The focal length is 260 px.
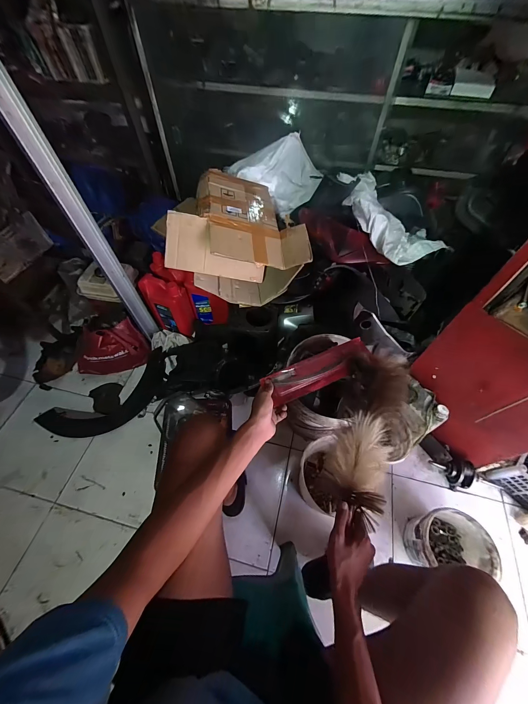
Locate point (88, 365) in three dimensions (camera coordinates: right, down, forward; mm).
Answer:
(-828, 62, 1245)

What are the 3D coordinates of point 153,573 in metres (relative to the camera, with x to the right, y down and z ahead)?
(-0.141, 0.283, 0.338)

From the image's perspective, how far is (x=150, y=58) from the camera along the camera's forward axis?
3.642 feet

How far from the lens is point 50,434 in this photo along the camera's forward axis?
1.151 meters

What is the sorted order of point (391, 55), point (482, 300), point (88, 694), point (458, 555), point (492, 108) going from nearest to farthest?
point (88, 694)
point (482, 300)
point (458, 555)
point (391, 55)
point (492, 108)

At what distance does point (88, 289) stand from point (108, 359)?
0.332 meters

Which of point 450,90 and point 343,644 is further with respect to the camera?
point 450,90

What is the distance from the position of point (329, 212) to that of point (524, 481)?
122.0cm

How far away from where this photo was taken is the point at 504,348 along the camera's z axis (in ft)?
2.392

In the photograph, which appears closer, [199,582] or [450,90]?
[199,582]

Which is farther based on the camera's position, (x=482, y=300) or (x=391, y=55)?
(x=391, y=55)

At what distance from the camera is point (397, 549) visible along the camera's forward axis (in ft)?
3.050

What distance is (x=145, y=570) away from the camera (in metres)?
0.334

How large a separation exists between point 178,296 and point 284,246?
1.873 ft

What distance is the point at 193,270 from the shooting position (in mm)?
858

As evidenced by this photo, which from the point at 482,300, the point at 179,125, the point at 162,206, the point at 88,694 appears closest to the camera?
the point at 88,694

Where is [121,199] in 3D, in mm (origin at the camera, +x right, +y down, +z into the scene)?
(-805, -863, 1491)

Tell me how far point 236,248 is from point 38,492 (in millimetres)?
1222

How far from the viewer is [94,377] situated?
1.284m

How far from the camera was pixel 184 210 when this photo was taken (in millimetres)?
1397

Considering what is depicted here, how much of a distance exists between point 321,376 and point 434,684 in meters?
0.502

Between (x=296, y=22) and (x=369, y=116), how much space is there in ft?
1.609

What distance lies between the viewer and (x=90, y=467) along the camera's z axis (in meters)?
1.076
